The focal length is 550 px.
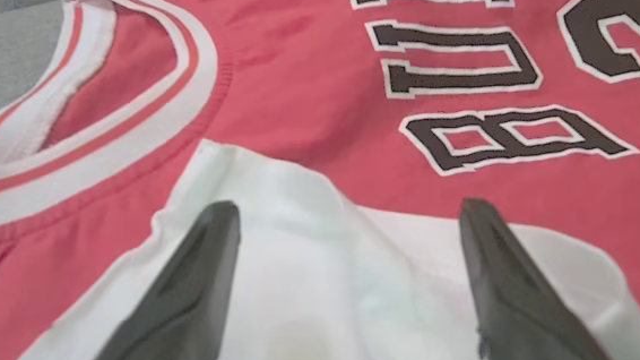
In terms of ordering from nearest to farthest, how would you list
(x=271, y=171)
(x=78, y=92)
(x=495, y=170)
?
(x=271, y=171)
(x=495, y=170)
(x=78, y=92)

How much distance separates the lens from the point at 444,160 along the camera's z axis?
0.166 meters

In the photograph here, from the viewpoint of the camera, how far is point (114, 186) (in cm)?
15.6

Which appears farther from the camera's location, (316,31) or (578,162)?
(316,31)

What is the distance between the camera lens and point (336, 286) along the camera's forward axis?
12.1 cm

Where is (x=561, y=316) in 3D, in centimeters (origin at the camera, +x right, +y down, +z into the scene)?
(3.4, 1.9, 7.5)

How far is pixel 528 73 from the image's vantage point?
0.619ft

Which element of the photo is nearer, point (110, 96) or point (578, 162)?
point (578, 162)

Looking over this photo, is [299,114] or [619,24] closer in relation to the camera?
[299,114]

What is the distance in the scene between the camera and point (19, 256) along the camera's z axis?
0.139 meters

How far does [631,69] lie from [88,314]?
7.35 inches

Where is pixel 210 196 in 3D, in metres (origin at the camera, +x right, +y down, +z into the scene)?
(-0.028, 0.004, 0.144)

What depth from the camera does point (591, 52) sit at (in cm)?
19.2

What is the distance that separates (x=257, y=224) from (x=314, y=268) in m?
0.021

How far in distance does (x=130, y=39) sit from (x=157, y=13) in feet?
0.061

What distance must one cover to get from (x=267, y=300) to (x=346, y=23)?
10.1 cm

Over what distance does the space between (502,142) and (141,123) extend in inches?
4.44

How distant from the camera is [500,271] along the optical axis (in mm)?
84

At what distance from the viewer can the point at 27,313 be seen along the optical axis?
12.8 centimetres

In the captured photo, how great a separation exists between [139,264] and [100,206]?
30 millimetres

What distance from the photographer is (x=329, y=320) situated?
11.7 cm

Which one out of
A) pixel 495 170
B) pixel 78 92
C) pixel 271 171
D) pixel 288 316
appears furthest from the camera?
pixel 78 92

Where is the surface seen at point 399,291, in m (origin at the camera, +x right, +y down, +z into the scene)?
(0.016, 0.022, 0.110)
